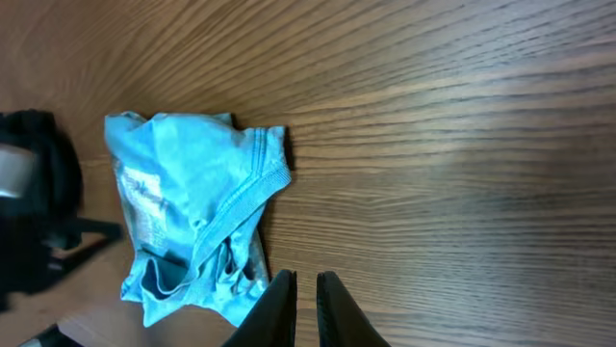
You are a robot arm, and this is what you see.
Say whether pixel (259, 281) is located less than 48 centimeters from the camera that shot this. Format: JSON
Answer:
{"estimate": true}
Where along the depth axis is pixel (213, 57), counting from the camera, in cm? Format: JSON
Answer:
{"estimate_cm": 27.8}
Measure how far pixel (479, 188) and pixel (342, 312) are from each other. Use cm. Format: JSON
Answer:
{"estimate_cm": 15.5}
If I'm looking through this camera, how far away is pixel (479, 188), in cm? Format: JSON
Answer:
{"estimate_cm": 18.6}
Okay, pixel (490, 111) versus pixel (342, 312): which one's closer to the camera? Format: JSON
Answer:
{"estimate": "pixel (342, 312)"}
